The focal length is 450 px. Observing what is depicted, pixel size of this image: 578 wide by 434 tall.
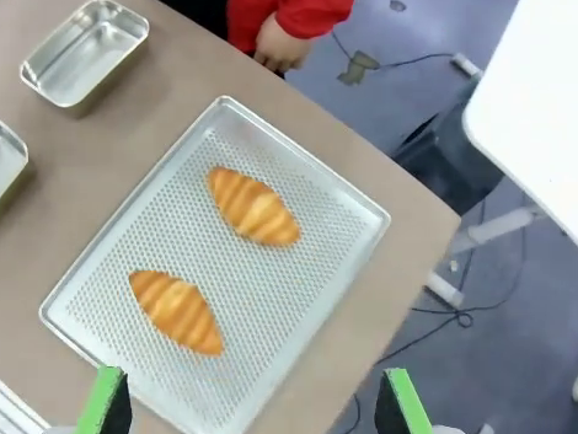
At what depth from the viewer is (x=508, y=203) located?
5.985 ft

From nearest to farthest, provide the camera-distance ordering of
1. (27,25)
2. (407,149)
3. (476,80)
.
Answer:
(27,25), (407,149), (476,80)

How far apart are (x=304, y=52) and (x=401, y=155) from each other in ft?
2.646

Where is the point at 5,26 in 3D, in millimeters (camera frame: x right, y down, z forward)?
(-477, -340, 607)

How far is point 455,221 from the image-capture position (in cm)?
67.1

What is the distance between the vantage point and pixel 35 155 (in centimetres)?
56.5

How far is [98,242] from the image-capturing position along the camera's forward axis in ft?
1.807

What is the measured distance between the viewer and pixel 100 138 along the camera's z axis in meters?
0.591

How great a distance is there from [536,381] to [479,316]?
43.5 centimetres

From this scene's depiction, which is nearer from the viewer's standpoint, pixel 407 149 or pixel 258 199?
pixel 258 199

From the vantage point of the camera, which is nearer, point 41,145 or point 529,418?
point 41,145

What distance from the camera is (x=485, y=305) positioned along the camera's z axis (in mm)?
1648

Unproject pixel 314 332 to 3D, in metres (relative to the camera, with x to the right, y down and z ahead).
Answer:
(0.034, 0.151, 0.571)

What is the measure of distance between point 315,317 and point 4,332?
16.70 inches

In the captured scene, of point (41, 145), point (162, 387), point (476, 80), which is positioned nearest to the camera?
point (162, 387)

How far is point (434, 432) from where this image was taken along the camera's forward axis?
99 millimetres

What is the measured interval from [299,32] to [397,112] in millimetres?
1249

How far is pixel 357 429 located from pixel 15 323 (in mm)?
1264

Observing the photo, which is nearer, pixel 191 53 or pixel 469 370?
pixel 191 53

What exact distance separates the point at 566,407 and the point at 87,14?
2.206 meters

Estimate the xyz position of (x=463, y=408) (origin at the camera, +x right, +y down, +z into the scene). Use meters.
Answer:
(0.685, 0.723, 1.520)

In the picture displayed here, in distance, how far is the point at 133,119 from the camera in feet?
1.994

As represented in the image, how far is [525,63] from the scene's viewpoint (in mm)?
811
